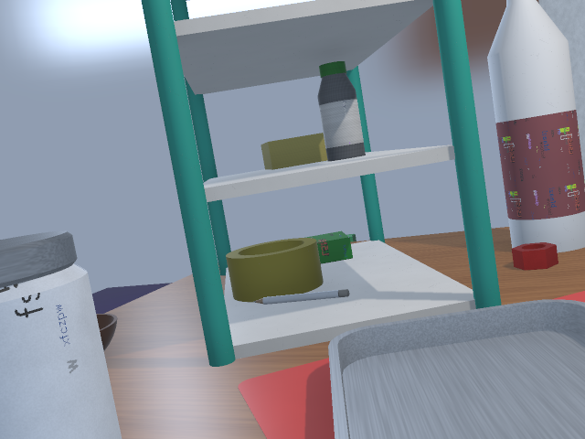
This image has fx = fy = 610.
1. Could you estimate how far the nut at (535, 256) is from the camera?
It's roughly 629 mm from the lens.
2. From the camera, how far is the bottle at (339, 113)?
674 mm.
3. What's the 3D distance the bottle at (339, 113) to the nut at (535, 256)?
Just about 255 mm.
